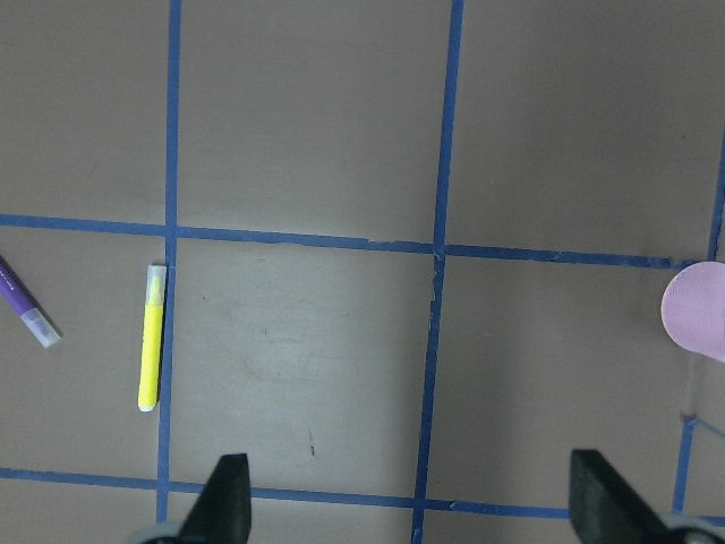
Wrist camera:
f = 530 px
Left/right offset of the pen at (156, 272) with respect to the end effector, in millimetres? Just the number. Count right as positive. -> -200
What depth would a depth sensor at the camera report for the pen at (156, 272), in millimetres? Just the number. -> 467
